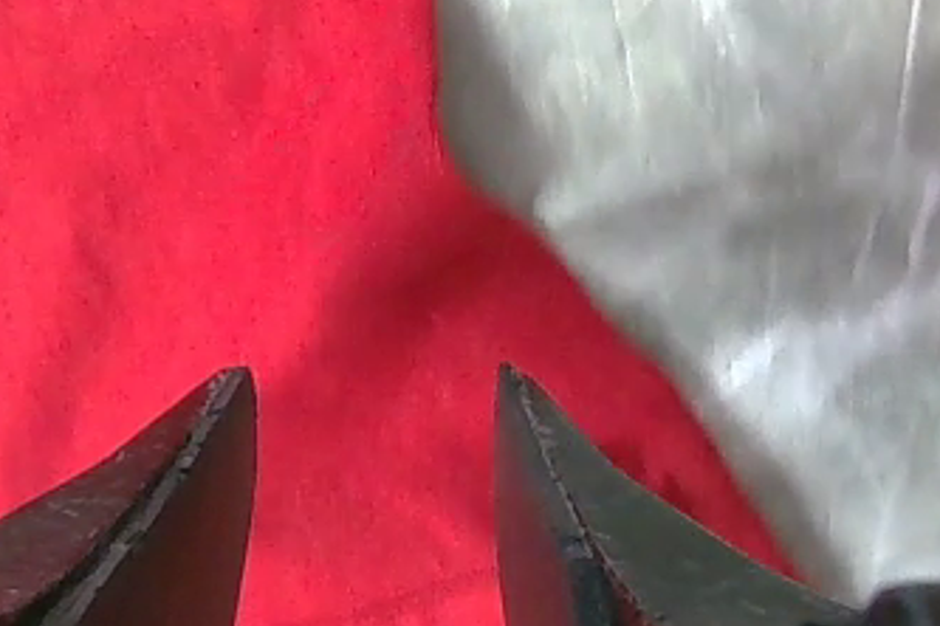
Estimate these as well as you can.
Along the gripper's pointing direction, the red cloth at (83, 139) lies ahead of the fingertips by 6.1 cm.
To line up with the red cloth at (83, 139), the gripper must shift left.
